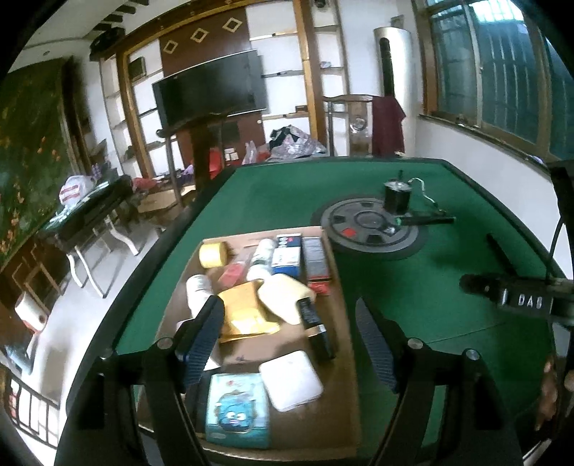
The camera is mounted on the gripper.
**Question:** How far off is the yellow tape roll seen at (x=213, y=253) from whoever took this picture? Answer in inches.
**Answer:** 12.7 inches

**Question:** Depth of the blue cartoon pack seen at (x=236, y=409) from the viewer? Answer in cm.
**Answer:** 14.8 centimetres

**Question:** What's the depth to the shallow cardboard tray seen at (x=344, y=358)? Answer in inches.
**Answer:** 7.6 inches

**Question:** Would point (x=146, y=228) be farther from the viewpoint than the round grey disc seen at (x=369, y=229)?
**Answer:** Yes

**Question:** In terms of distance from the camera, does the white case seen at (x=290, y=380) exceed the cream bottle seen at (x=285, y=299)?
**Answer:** No

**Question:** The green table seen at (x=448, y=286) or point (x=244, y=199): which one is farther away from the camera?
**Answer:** Point (x=244, y=199)

